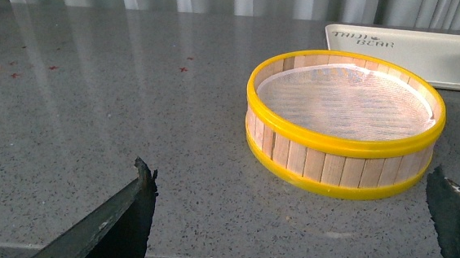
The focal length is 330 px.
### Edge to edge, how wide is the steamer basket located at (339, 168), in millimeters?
184

